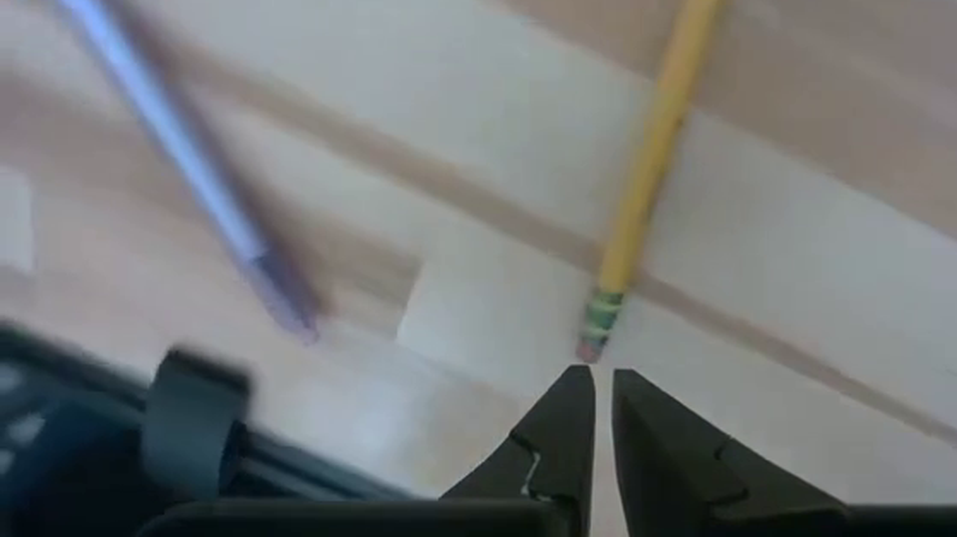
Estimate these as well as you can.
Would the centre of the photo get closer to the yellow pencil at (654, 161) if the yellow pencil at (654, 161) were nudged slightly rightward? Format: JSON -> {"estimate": "no"}
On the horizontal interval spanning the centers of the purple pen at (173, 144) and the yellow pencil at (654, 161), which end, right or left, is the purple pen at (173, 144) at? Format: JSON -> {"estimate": "left"}
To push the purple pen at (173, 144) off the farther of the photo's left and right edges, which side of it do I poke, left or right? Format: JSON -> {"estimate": "left"}
